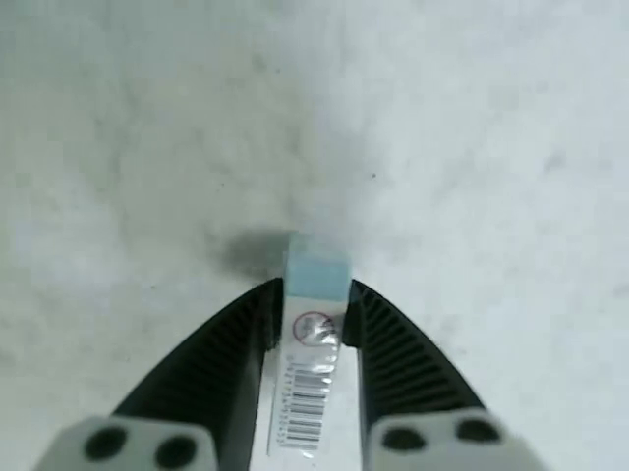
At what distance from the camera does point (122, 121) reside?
5.19 inches

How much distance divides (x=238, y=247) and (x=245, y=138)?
37mm

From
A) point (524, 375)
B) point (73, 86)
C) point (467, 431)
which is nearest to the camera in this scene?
point (467, 431)

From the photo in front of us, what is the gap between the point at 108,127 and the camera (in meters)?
0.13

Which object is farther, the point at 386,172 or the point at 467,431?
the point at 386,172

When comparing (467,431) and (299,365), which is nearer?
(467,431)

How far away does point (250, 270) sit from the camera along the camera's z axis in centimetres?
15.4

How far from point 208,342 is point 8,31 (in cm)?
10.0

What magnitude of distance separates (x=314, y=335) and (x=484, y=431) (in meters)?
0.06

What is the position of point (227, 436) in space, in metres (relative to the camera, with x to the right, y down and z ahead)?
(-0.018, 0.038, 0.084)

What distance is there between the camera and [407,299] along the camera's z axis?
161 millimetres

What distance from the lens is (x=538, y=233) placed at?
0.15 meters

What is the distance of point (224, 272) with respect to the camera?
15.4 centimetres

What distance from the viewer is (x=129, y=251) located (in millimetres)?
148

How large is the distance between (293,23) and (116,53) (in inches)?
1.97

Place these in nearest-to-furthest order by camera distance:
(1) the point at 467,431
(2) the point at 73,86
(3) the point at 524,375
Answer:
(1) the point at 467,431
(2) the point at 73,86
(3) the point at 524,375

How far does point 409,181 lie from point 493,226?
34 millimetres

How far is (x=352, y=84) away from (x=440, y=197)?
47 millimetres

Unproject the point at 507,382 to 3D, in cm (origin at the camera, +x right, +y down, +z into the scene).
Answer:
(7.2, 5.7, 17.4)

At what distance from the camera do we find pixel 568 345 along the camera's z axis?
0.17 metres

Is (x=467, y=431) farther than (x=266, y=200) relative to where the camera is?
No

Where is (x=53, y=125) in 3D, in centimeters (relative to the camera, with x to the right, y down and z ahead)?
(-8.0, -3.3, 13.0)

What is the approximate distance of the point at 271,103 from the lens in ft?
0.44
